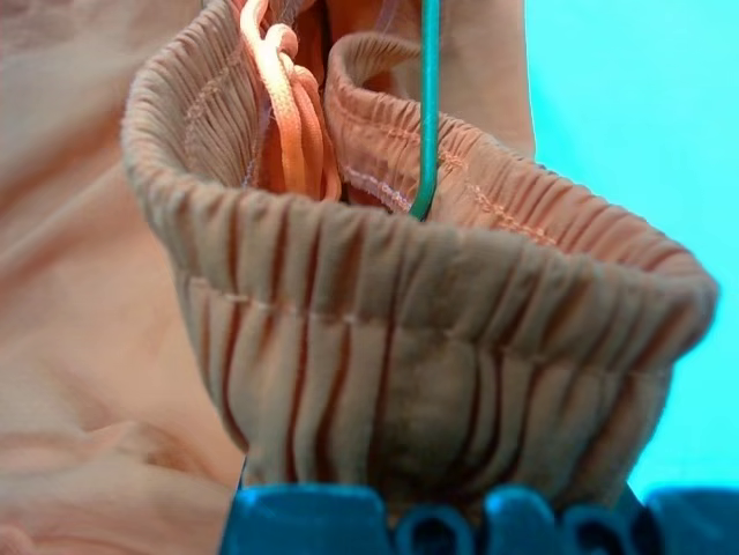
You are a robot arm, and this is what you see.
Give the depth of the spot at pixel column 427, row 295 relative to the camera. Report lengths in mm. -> 60
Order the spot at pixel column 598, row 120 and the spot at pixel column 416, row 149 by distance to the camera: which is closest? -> spot at pixel column 416, row 149
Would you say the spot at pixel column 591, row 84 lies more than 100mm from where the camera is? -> Yes
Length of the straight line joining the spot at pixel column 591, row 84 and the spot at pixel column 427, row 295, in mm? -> 216
